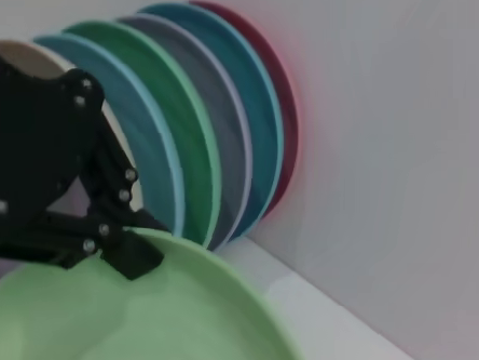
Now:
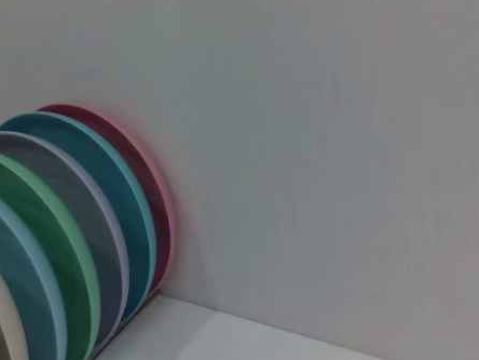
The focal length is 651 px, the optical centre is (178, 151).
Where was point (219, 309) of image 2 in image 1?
[296, 270]
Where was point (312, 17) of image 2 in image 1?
out of view
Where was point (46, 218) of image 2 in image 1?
[196, 143]
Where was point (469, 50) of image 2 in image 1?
out of view
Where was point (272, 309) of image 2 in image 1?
[356, 296]
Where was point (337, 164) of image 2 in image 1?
out of view
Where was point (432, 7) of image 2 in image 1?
out of view
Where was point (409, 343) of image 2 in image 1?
out of view
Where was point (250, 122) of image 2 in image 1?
[439, 118]
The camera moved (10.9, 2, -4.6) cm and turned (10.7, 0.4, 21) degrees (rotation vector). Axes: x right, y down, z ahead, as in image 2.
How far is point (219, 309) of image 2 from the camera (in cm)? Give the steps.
Match in image 1: (296, 270)
Lens distortion: small
With the camera's turn undone = (296, 270) rotated by (-10.7, -0.4, -21) degrees = (356, 345)
Parallax in x = 356 − 219 = 137 px
Pixels from centre = 356 − 178 = 178 px
Depth = (focal length × move right − pixels from centre × move ahead) ÷ parallax = (651 × 10.9 − 178 × (-4.6)) ÷ 137 = (7095.9 − (-818.8)) ÷ 137 = 7914.7 ÷ 137 = 57.8 cm
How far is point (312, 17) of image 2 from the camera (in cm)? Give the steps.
Match in image 1: out of view, so can't triangulate
Estimated depth ≈ 41.7 cm
